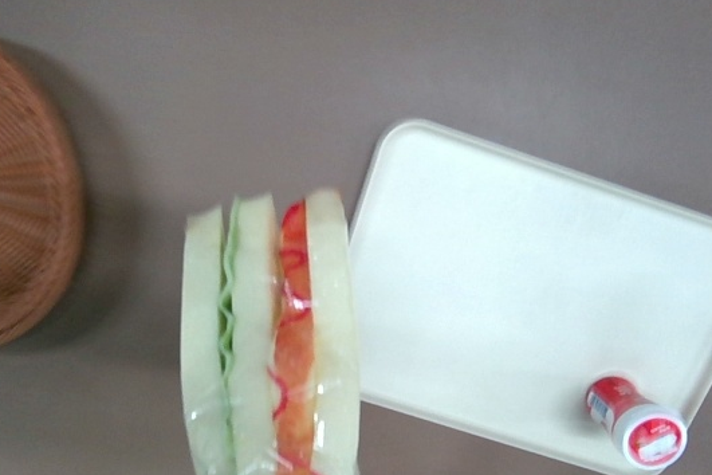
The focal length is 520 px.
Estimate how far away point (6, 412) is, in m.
0.546
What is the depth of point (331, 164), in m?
0.474
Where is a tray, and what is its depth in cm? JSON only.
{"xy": [519, 286], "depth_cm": 49.2}
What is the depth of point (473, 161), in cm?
46.7
